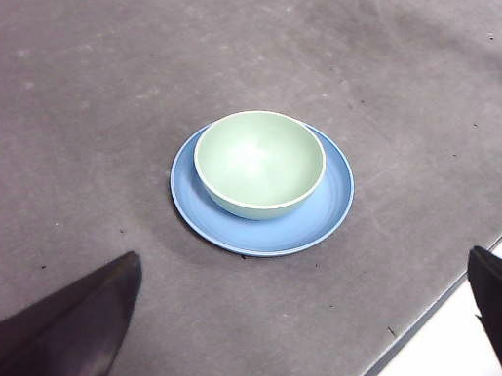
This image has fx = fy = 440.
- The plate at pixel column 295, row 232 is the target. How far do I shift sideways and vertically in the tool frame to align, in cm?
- It's 1.3 cm left and 16.8 cm down.
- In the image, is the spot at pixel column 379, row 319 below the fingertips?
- Yes.
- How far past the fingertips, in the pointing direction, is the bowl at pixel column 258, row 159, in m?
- Close to 0.385 m.
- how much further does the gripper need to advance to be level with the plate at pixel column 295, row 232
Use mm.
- 303 mm from the fingertips.
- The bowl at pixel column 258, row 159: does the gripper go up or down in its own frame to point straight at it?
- Shift down.
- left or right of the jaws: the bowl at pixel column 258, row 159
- Left!
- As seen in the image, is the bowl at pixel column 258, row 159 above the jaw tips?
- Yes.
